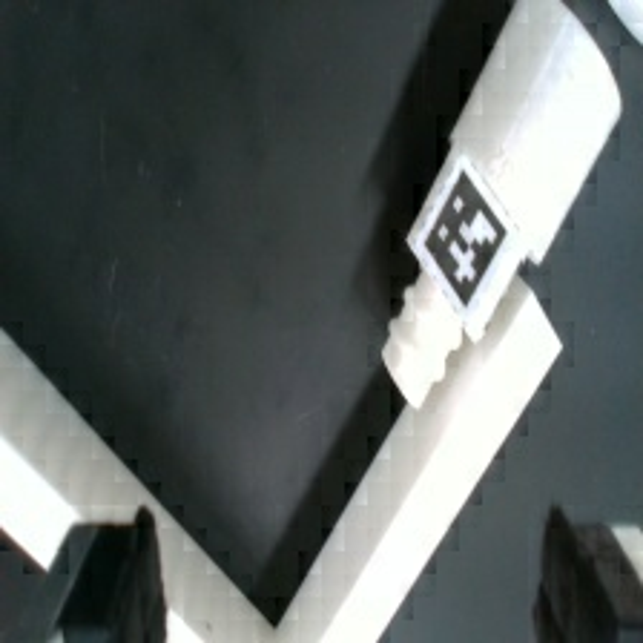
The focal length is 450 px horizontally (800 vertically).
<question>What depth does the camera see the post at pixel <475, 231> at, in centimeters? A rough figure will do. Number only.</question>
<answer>16</answer>
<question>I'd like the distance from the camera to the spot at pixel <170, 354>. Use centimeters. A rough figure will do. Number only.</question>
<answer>20</answer>
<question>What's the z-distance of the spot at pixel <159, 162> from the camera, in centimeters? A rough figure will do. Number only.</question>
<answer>18</answer>
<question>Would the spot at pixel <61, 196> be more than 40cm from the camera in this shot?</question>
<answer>no</answer>
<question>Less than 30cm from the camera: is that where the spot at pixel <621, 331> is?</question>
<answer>yes</answer>
